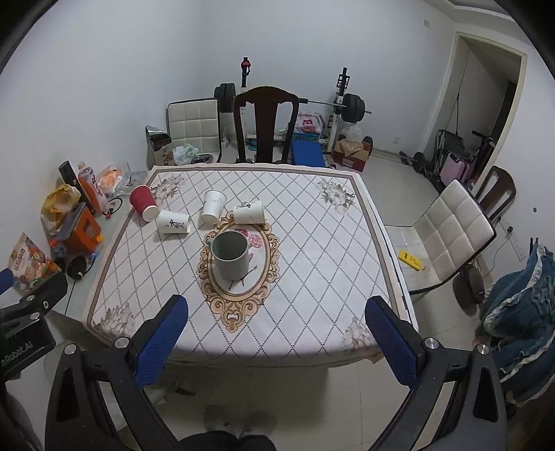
* **Euclidean distance the surface at (157, 198) to the surface at (224, 282):** 43.7 centimeters
* **camera-to-surface at (257, 80) distance:** 181.3 centimeters
* **distance from the surface at (120, 262) to the surface at (254, 402):** 89.6 centimeters
* **the surface at (120, 262) camera distance:** 51.4 centimeters
* **farther target (the surface at (224, 282), the surface at (157, 198)):** the surface at (157, 198)
* **farther from viewpoint the surface at (200, 69) vs the surface at (254, 402):** the surface at (200, 69)
